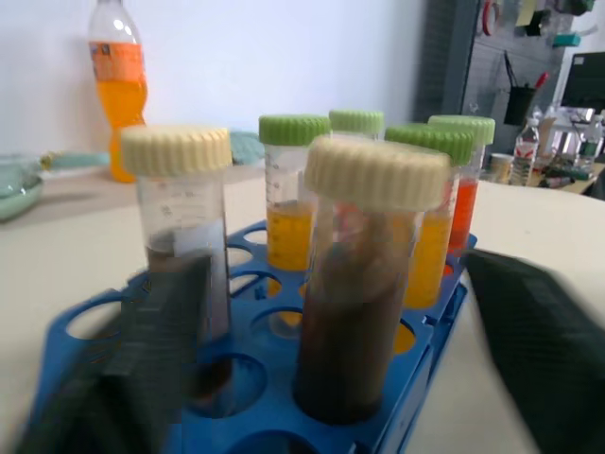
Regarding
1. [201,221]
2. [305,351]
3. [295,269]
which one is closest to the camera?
[305,351]

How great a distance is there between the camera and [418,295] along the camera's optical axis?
16.5 cm

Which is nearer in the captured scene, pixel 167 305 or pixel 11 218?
pixel 167 305

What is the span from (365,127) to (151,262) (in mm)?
157

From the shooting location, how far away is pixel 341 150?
3.13 inches

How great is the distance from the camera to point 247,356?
131 millimetres

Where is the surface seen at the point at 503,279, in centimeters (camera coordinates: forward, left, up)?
(8.1, -4.3, -1.1)

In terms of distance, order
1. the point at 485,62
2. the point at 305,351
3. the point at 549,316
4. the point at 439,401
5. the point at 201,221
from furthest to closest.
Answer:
the point at 485,62 → the point at 439,401 → the point at 201,221 → the point at 305,351 → the point at 549,316

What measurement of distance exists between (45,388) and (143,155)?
7.8 centimetres

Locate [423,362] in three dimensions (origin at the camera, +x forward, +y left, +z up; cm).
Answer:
(13.5, -4.3, -4.9)

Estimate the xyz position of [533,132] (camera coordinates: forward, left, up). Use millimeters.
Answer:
(1135, -697, 290)

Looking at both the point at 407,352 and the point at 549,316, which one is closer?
the point at 549,316

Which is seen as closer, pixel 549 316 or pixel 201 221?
pixel 549 316

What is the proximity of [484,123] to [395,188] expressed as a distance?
15.3 centimetres

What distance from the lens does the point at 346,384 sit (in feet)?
0.332

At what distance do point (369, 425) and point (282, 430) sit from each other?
0.024 metres

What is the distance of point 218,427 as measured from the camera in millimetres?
102

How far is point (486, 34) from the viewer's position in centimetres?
108.9

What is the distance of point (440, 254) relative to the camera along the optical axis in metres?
0.164

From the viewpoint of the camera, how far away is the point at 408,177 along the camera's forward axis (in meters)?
0.076

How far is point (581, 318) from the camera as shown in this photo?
0.065m
